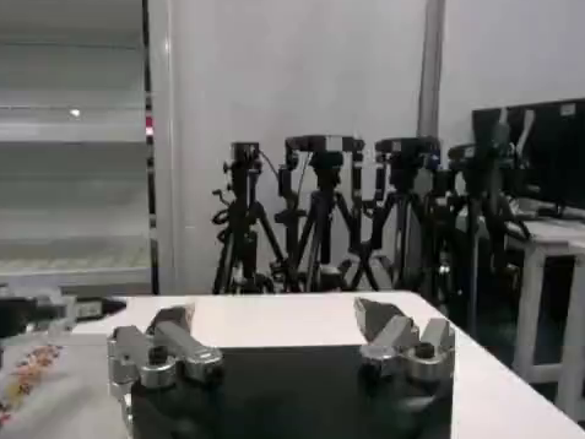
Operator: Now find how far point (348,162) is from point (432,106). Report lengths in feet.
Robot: around 2.0 feet
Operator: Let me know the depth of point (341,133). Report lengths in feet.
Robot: around 5.7 feet
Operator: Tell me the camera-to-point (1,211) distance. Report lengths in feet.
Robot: around 4.2 feet
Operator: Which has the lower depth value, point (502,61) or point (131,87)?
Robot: point (131,87)
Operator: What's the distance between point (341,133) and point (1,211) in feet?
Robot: around 4.3 feet
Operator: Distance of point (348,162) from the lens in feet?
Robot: around 4.8 feet
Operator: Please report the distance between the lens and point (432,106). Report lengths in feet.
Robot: around 5.9 feet
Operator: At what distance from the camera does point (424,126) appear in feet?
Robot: around 6.0 feet
